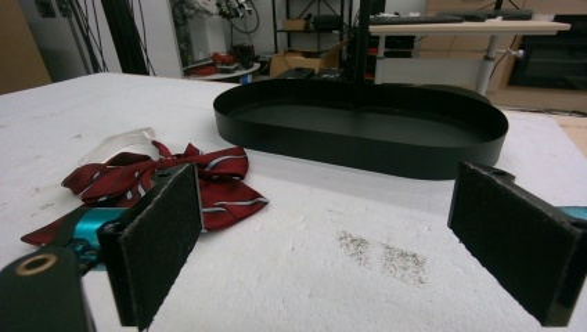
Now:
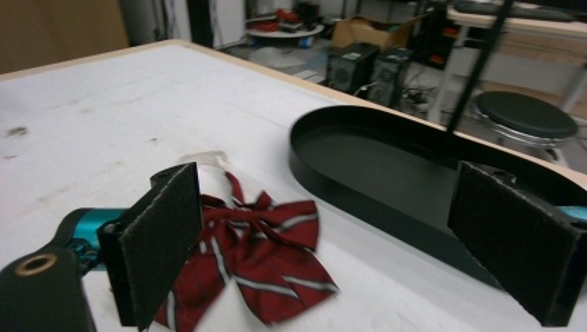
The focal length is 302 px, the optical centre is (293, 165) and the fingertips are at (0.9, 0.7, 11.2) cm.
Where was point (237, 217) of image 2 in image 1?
[163, 165]
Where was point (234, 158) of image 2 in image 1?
[163, 135]
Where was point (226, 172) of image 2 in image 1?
[153, 141]
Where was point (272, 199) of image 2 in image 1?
[198, 150]
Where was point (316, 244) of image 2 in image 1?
[245, 175]
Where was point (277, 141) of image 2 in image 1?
[206, 119]
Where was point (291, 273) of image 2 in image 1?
[222, 199]
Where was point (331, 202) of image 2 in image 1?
[258, 149]
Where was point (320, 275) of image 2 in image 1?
[250, 195]
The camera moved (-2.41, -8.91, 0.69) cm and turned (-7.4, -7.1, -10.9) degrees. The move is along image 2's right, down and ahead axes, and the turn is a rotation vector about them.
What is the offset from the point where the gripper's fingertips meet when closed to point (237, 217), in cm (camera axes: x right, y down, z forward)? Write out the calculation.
In image 1: (163, 165)
Lens distortion: small
With the camera's turn undone = (163, 165) rotated by (7.4, 7.1, 10.9) degrees = (210, 106)
Parallax in y = 106 - 217 = -111 px
Pixels from centre = 106 - 165 = -59 px
Depth = (focal length × move down - pixels from centre × move ahead) / parallax = (302 × (-8.91) - (-59) × 0.69) / (-111) = (-2690.82 - (-40.71)) / (-111) = -2650.11 / (-111) = 23.9 cm
Right of the camera = (x - centre x) × depth / focal length = (237 - 293) × 23.9 / 302 = -4.4 cm
Down from the camera = (y - centre y) × depth / focal length = (217 - 165) × 23.9 / 302 = 4.1 cm
Offset = (right, down, depth) - fingertips = (-4.4, 4.1, 23.9) - (0.9, 0.7, 11.2) = (-5.3, 3.4, 12.7) cm
Between the fingers? no
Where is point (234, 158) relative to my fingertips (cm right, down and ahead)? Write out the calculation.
In image 1: (163, 135)
Lens distortion: small
With the camera's turn undone = (163, 135) rotated by (7.4, 7.1, 10.9) degrees = (214, 77)
Parallax in y = 77 - 158 = -81 px
Pixels from centre = 77 - 165 = -88 px
Depth = (focal length × move down - pixels from centre × move ahead) / parallax = (302 × (-8.91) - (-88) × 0.69) / (-81) = (-2690.82 - (-60.72)) / (-81) = -2630.1 / (-81) = 32.5 cm
Right of the camera = (x - centre x) × depth / focal length = (234 - 293) × 32.5 / 302 = -6.3 cm
Down from the camera = (y - centre y) × depth / focal length = (158 - 165) × 32.5 / 302 = -0.8 cm
Offset = (right, down, depth) - fingertips = (-6.3, -0.8, 32.5) - (0.9, 0.7, 11.2) = (-7.2, -1.5, 21.3) cm
Between the fingers? no
